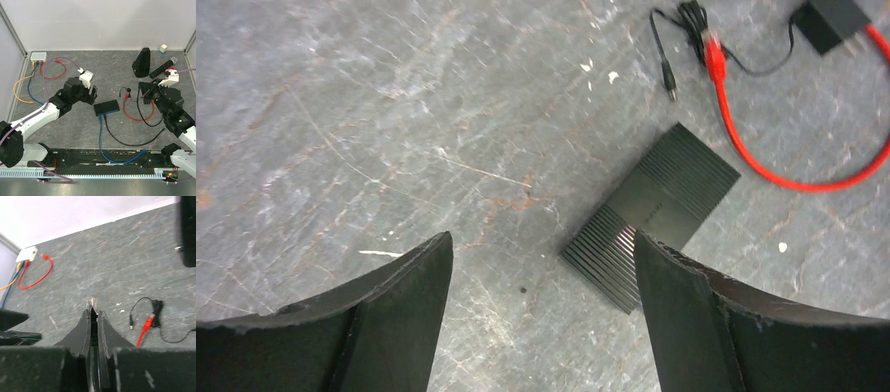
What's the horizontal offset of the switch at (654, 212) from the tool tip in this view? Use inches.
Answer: Right: 3.2 in.
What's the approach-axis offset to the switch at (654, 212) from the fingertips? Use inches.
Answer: 3.1 in.
